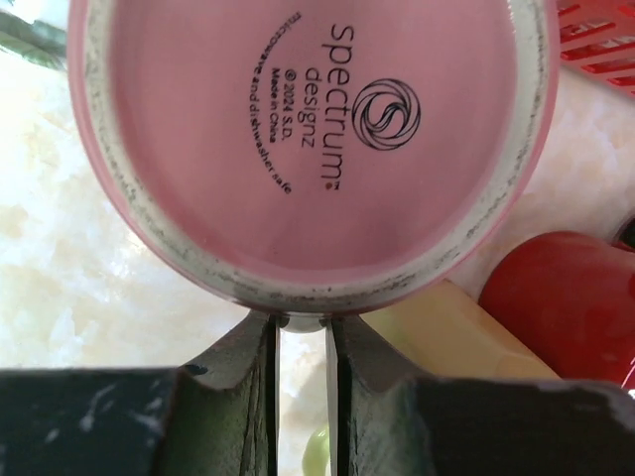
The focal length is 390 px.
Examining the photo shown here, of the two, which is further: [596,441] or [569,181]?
[569,181]

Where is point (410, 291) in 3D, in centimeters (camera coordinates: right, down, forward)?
(2.1, 1.1, 9.0)

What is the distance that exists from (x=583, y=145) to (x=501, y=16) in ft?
0.530

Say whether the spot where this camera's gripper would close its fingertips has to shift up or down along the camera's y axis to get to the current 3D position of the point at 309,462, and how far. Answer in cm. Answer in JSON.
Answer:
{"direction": "down", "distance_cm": 10.6}

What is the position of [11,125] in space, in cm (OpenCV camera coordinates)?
(-13.0, -4.9, 16.3)

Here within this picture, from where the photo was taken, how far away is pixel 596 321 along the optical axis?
146 millimetres

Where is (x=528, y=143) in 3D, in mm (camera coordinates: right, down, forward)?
(44, -21, 81)

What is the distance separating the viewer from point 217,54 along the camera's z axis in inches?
2.91

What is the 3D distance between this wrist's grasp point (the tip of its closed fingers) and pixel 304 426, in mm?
106

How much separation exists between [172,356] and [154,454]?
18.4 cm

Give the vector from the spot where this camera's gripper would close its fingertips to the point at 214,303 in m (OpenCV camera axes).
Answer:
(-0.047, 0.011, 0.045)

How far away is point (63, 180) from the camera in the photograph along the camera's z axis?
0.171 m

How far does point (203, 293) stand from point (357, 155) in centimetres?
13.5

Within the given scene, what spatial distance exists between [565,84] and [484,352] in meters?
0.146

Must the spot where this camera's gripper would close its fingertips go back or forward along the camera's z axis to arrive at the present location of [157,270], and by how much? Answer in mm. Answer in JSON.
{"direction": "forward", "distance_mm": 37}

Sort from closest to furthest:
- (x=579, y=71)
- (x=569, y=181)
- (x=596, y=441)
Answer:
1. (x=596, y=441)
2. (x=579, y=71)
3. (x=569, y=181)

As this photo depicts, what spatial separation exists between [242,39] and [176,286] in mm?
141

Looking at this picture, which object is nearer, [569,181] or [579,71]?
[579,71]

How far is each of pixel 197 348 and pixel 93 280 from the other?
6.0 cm

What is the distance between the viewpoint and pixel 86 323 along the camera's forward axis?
0.188 m

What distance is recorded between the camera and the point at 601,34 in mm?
139

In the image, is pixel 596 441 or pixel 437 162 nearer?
pixel 596 441

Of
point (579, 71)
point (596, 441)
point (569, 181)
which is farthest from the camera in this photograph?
point (569, 181)

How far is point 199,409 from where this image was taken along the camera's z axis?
0.105 ft

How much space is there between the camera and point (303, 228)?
8.4 centimetres

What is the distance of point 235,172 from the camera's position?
81 millimetres

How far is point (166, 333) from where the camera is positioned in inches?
7.64
